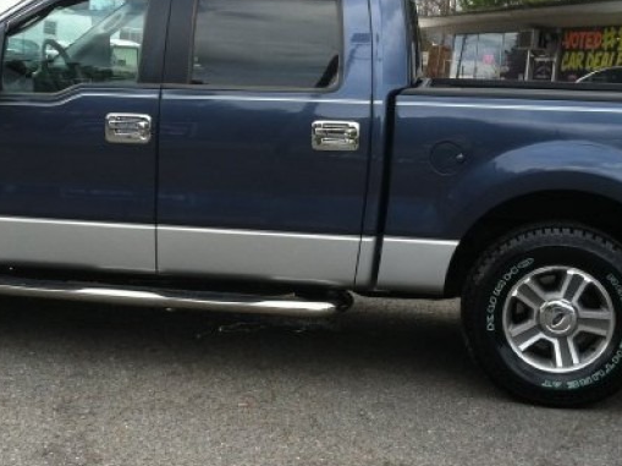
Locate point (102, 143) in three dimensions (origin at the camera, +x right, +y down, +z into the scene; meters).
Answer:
(-1.04, -0.44, 5.16)

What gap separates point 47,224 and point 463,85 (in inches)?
91.1

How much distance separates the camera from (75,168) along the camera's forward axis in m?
5.19

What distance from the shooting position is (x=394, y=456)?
4433 mm

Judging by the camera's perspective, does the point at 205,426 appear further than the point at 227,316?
No

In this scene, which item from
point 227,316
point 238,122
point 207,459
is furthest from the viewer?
point 227,316

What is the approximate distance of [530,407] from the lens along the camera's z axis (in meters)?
5.15

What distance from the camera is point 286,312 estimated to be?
201 inches

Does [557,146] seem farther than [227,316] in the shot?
No

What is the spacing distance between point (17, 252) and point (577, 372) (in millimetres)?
2841

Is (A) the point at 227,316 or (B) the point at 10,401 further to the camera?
(A) the point at 227,316

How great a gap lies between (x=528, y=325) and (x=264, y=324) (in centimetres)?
178

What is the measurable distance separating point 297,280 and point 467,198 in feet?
3.04

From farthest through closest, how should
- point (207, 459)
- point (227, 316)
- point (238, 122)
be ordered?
point (227, 316) → point (238, 122) → point (207, 459)

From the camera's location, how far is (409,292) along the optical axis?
5245 mm

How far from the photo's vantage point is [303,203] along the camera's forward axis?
5096 millimetres

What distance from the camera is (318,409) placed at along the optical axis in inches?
195

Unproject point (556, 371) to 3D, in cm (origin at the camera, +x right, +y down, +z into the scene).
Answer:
(117, 66, 511)

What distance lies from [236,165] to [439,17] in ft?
99.4

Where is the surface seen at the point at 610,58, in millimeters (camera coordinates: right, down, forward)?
(7665, -4490, 27078)

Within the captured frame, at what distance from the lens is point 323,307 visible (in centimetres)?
509

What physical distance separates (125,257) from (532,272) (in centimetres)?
200

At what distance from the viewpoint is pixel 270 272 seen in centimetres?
520
